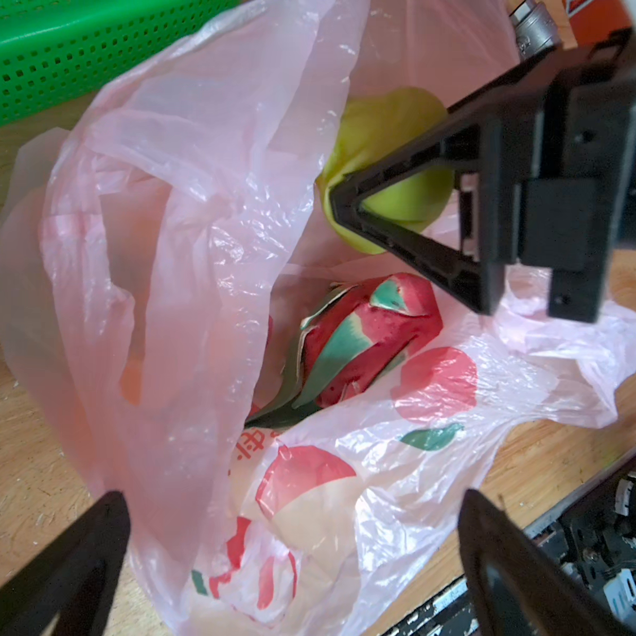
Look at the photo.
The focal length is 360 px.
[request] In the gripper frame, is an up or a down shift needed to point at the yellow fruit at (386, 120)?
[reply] up
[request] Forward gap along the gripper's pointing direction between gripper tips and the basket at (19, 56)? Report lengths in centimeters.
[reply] 15.3 centimeters
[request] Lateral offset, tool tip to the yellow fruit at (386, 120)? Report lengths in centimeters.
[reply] 4.5 centimeters right
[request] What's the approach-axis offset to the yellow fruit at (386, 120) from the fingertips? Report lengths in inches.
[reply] 4.6 inches
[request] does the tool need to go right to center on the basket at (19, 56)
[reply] no
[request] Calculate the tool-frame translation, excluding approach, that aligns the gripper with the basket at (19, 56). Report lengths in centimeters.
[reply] 13.4 centimeters left, 11.2 centimeters up
